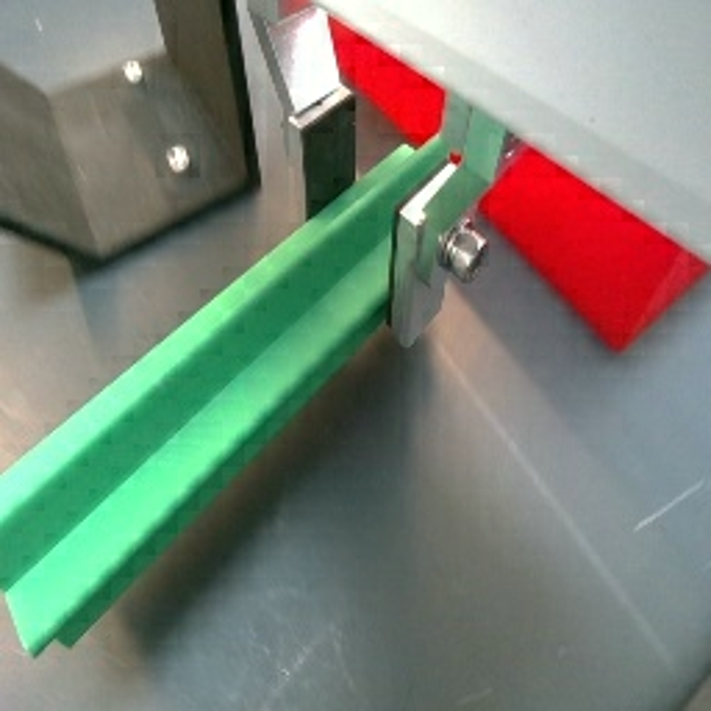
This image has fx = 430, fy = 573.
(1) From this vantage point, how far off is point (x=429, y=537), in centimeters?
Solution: Its depth is about 13.4 centimeters.
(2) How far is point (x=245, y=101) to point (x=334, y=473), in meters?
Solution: 0.125 meters or so.
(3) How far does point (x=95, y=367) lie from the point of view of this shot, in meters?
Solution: 0.164 meters.
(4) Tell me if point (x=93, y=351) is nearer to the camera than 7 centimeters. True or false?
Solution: False.
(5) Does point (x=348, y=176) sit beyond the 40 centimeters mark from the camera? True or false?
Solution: False.
